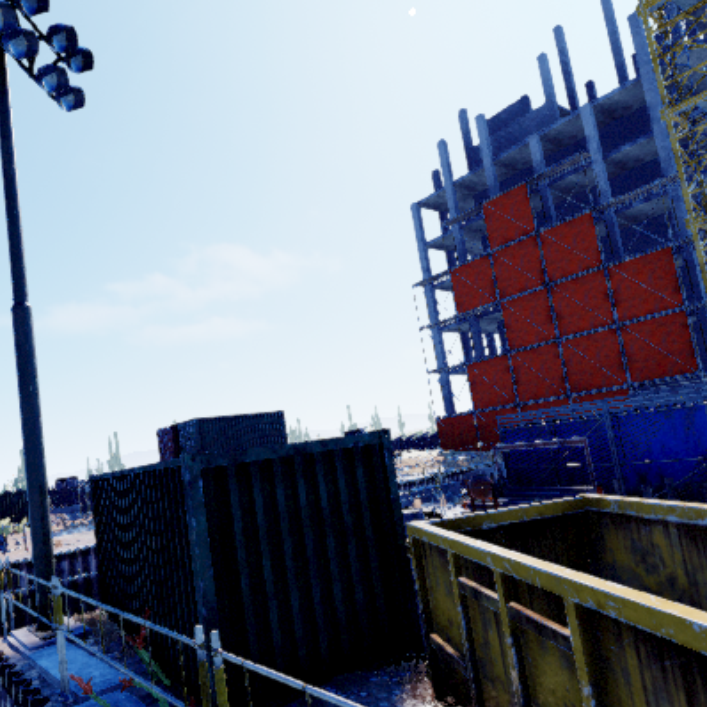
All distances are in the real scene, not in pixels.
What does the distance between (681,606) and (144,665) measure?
23.1 ft

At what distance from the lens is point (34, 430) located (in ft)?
30.2

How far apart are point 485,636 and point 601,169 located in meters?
43.9

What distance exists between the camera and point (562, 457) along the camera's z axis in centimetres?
1542

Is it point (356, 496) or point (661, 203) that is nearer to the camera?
point (356, 496)

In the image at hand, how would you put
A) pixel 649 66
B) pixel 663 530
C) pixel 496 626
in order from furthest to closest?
pixel 649 66 > pixel 663 530 > pixel 496 626

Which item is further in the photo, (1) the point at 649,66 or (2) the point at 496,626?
(1) the point at 649,66

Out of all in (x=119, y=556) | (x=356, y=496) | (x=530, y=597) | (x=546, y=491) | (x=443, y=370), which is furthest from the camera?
(x=443, y=370)

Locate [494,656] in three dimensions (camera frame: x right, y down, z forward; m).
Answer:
(0.97, 2.13, 3.99)

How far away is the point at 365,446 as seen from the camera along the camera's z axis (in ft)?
21.3

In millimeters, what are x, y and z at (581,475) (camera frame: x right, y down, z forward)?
(5677, 3132, 14950)

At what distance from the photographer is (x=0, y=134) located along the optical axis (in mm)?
10100

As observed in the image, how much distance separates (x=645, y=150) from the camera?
42.2m

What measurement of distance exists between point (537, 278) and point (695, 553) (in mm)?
40933

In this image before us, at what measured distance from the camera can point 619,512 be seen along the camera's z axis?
207 inches

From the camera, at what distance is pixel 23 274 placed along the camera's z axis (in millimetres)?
9759

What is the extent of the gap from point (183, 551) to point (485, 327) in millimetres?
51266

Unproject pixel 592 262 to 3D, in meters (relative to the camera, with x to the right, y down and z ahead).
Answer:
(15.72, -5.96, 40.61)

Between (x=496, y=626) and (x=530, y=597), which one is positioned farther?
(x=496, y=626)

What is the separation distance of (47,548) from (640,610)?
9.38 metres

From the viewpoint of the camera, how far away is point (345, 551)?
19.8ft

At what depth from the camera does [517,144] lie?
4727 cm

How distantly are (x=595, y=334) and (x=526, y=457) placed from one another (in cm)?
2645
